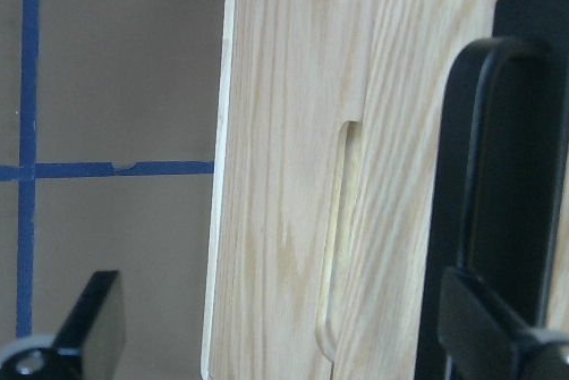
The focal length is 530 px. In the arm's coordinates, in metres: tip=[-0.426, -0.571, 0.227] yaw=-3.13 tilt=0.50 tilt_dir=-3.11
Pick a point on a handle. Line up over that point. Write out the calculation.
Handle: pixel (490, 228)
Where the gripper would land: (102, 157)
Offset right in the image: about 0.058 m
Offset up in the image: about 0.014 m, after correcting for the viewing angle (in raw pixels, the point is below the landing spot)
Image right, in the arm's axes = (cos(yaw), sin(yaw)) = (cos(-3.13), sin(-3.13)) = (-1.000, -0.012)
Image up, in the arm's axes = (-sin(yaw), cos(yaw)) = (0.012, -1.000)
Move = offset right * image right + offset up * image up = 0.058 * (-1.000, -0.012) + 0.014 * (0.012, -1.000) = (-0.058, -0.015) m
Target = tip + move = (-0.426, -0.571) + (-0.058, -0.015) = (-0.484, -0.586) m
Length of the move = sqrt((-0.058)^2 + (-0.015)^2) = 0.060 m
Lined up to begin with (within 0.02 m)? 0.060 >= 0.02, so no
